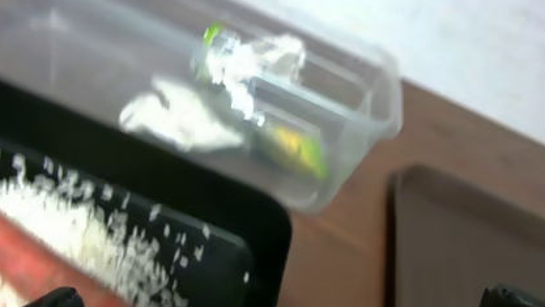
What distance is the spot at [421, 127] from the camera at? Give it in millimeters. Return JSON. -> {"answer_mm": 506}
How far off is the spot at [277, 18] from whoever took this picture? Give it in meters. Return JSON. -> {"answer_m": 0.364}
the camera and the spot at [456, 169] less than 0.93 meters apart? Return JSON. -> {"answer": true}
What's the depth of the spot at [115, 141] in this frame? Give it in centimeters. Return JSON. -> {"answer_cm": 26.4}
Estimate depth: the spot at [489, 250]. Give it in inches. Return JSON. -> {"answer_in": 14.7}
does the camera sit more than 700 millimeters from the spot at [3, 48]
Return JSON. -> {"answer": false}
